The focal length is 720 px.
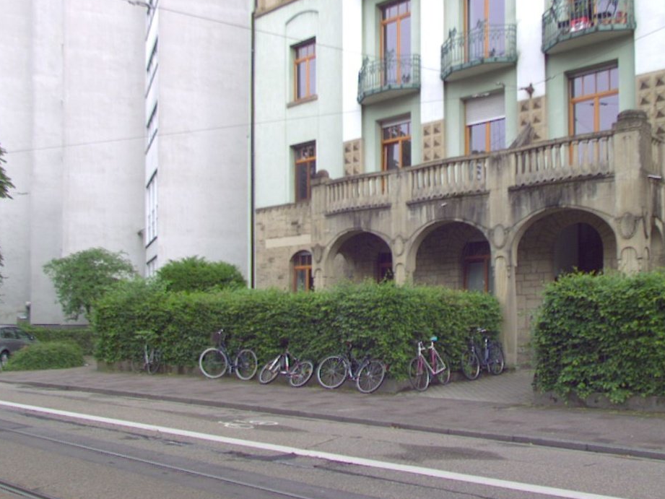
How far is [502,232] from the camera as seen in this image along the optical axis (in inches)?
659

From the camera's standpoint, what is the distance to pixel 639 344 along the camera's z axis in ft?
34.3

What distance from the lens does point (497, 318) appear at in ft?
53.2

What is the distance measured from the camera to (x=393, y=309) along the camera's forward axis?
1390cm

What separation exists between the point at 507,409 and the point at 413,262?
24.5 feet

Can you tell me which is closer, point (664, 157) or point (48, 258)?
point (664, 157)

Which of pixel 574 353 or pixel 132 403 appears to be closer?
pixel 574 353

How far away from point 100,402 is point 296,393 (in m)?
4.21

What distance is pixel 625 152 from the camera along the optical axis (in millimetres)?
14868

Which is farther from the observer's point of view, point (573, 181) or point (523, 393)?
point (573, 181)

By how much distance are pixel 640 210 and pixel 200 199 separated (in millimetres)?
21118

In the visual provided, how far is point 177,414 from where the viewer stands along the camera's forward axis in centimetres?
1283

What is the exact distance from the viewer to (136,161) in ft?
125

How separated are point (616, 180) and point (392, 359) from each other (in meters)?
6.05

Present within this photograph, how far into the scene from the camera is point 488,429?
9.96 meters

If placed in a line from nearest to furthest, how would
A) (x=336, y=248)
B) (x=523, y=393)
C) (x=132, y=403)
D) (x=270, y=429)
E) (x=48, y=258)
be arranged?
(x=270, y=429) < (x=523, y=393) < (x=132, y=403) < (x=336, y=248) < (x=48, y=258)

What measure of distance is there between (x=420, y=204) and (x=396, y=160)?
20.5 ft

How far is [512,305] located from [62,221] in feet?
88.2

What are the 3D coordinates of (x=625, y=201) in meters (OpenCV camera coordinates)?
(6.11, -0.97, 14.79)

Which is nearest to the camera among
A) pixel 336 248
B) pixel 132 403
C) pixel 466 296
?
pixel 132 403

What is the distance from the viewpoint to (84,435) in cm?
1013

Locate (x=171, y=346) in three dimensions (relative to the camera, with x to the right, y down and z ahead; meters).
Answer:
(-4.21, 2.48, 19.05)

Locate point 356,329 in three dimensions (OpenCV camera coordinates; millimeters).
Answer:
(486, 1567, 14324)
